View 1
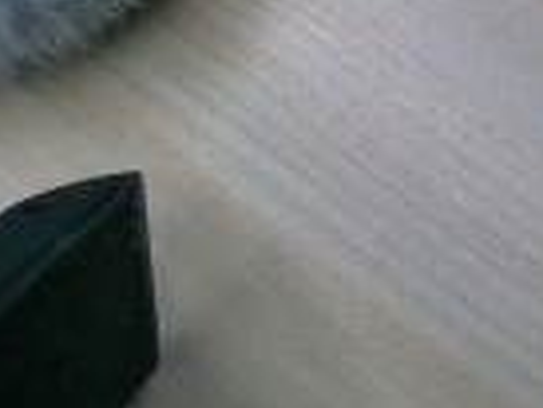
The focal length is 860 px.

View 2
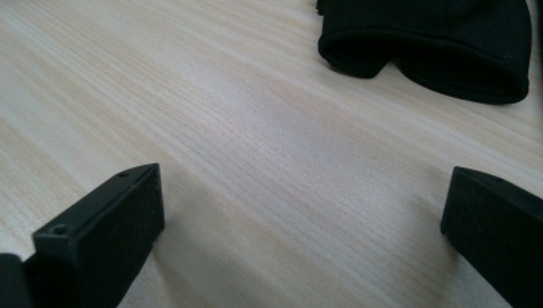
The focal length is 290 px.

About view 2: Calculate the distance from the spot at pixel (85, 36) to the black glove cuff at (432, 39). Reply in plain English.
A straight line from the spot at pixel (85, 36) to the black glove cuff at (432, 39) would be 15.4 cm long.

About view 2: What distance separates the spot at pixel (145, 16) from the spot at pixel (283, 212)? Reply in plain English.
The spot at pixel (283, 212) lies at a distance from the spot at pixel (145, 16) of about 12.1 cm.

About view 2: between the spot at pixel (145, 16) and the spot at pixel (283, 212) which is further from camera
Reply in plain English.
As for the spot at pixel (145, 16) and the spot at pixel (283, 212), the farther away is the spot at pixel (145, 16).

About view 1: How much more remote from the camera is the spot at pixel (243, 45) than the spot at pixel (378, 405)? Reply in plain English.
The additional distance from the camera to the spot at pixel (243, 45), beyond the spot at pixel (378, 405), is 2.2 cm.

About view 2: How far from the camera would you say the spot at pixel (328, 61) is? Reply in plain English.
The estimated depth of the spot at pixel (328, 61) from the camera is 12.3 cm.

